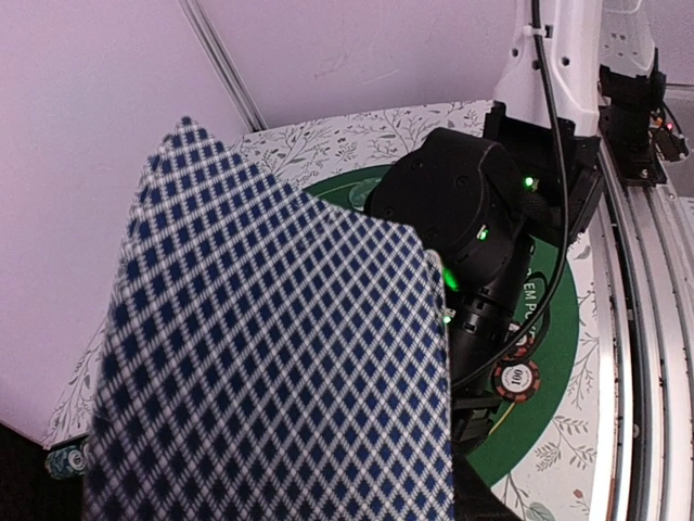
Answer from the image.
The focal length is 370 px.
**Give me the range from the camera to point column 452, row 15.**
Approx. 54.5 centimetres

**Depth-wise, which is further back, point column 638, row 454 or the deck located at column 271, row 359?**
Point column 638, row 454

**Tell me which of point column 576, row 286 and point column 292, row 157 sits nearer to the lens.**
Point column 576, row 286

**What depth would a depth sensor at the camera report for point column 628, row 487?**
Approx. 19.4 centimetres

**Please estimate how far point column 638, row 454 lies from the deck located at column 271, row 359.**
Approx. 33.3 centimetres

